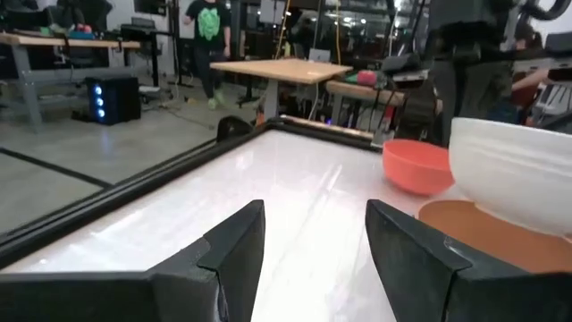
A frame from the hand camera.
| the orange bowl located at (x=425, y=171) distance to camera | 48.0 cm |
| the orange bowl left or right of hand | right |
